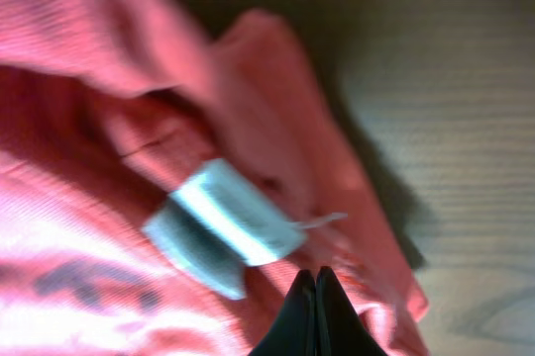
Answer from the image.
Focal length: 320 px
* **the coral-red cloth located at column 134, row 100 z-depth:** 11.7 centimetres
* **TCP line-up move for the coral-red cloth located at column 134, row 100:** left: 6.6 centimetres / up: 4.8 centimetres
